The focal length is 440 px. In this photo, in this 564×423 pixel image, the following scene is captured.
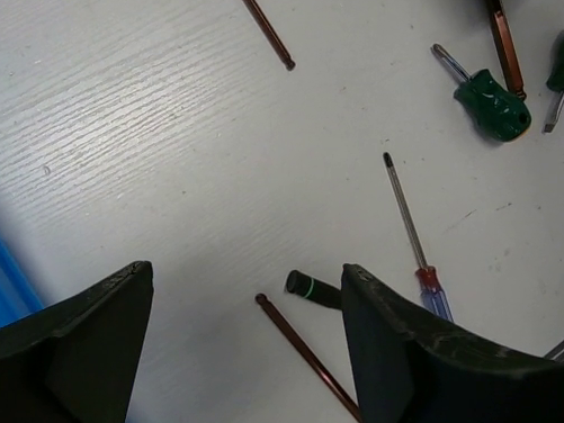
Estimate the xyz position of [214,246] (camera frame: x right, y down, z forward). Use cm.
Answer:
(-4.9, 2.5, 31.4)

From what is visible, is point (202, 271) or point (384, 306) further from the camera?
point (202, 271)

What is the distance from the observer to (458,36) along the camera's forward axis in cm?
36.7

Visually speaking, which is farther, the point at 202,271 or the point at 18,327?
the point at 202,271

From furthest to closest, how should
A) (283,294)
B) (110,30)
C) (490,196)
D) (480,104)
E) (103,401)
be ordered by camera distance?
(490,196) → (480,104) → (283,294) → (110,30) → (103,401)

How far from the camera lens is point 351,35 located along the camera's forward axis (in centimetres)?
33.9

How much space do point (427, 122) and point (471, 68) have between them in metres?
0.061

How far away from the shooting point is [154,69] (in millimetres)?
298

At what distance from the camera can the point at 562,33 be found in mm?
397

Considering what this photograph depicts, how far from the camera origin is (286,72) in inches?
12.80

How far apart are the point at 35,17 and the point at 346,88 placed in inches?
8.56

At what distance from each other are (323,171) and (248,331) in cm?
13.2

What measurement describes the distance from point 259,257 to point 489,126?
209 millimetres

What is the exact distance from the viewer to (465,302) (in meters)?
0.380

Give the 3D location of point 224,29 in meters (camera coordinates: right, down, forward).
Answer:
(-0.040, -0.127, 0.310)

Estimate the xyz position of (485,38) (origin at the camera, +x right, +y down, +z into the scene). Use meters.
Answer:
(0.168, -0.143, 0.375)

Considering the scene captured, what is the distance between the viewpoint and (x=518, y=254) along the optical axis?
0.394 meters

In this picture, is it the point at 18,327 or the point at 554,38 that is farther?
the point at 554,38

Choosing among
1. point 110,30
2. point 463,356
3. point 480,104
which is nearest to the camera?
point 463,356

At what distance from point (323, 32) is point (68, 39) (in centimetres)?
17.8

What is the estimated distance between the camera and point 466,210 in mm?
376

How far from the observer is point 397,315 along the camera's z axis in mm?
97

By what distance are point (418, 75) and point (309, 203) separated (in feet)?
0.446
